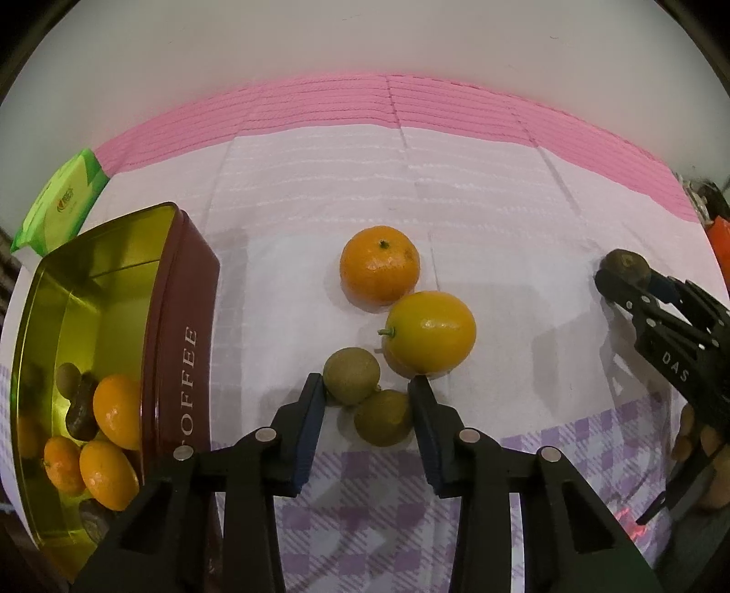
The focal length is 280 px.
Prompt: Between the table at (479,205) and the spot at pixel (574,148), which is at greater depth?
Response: The spot at pixel (574,148).

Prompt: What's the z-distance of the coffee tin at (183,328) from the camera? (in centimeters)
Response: 10.4cm.

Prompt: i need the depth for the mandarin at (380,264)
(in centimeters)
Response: 11.7cm.

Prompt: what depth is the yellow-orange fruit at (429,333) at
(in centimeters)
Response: 10.1cm.

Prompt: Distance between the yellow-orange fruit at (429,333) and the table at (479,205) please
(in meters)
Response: 0.116m.

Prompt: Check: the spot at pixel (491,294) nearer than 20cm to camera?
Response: Yes.

